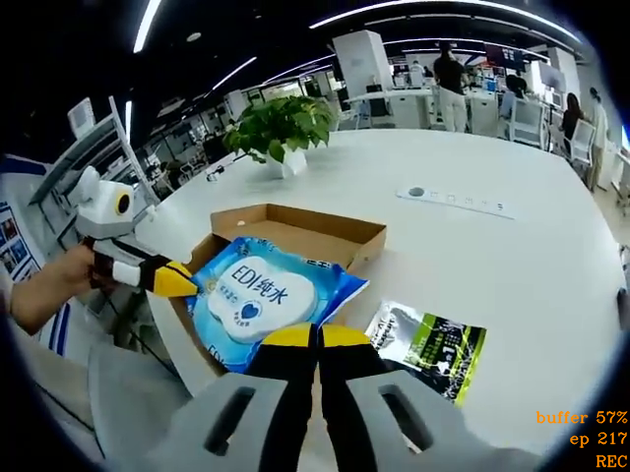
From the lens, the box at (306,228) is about 0.424 meters away.
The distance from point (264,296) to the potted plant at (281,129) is 0.570 meters.
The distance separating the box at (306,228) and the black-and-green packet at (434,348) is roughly 0.320 meters.
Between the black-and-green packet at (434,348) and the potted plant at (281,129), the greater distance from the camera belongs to the potted plant.
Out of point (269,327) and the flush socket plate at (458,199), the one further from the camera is the flush socket plate at (458,199).
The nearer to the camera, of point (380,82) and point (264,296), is point (264,296).
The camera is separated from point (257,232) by 0.402 meters.
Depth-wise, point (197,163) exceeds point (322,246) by 4.410 meters.
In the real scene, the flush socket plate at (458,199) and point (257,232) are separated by 0.442 meters, point to point.
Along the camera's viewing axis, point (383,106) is 4.108 meters out.
